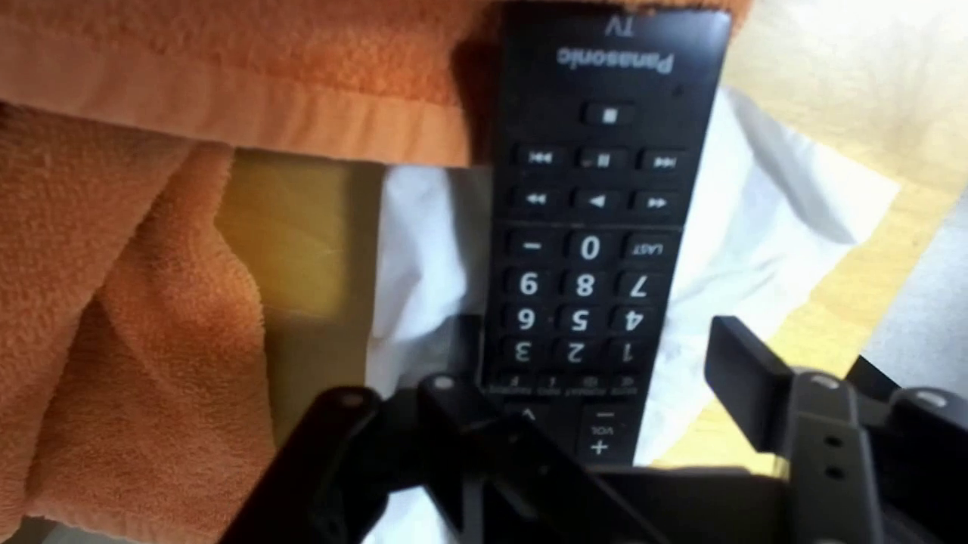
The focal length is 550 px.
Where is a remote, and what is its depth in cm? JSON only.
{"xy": [609, 70], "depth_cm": 12.0}
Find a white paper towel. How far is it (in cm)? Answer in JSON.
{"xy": [791, 202], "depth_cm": 16.7}
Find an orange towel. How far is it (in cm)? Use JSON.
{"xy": [348, 80], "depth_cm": 11.1}
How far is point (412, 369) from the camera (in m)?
0.165
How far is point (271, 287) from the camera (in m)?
0.169
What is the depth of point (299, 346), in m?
0.178
